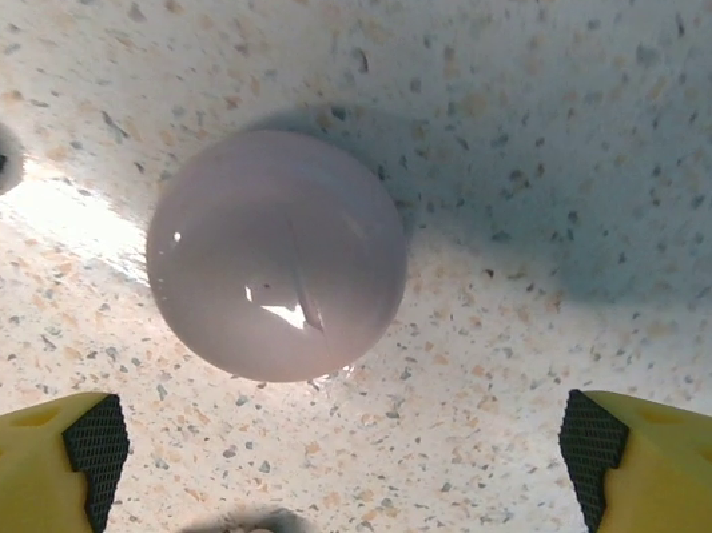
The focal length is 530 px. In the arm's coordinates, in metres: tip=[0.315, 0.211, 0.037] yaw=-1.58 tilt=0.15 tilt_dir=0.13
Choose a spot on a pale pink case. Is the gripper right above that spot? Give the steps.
Pale pink case: pixel (277, 254)
Going straight down, the gripper lands at: (343, 372)
Gap right in the image ≈ -0.012 m
Gap up in the image ≈ 0.026 m
Image right, in the arm's axes = (cos(yaw), sin(yaw)) = (cos(-1.58), sin(-1.58)) = (-0.009, -1.000)
Image up, in the arm's axes = (-sin(yaw), cos(yaw)) = (1.000, -0.009)
Move = gap right × image right + gap up × image up = -0.012 × (-0.009, -1.000) + 0.026 × (1.000, -0.009) = (0.026, 0.012) m
New position = tip + move = (0.315, 0.211) + (0.026, 0.012) = (0.341, 0.223) m
Length of the move = √(0.026² + 0.012²) = 0.029 m
Lined up (within 0.02 m)? 0.029 ≥ 0.02, so no
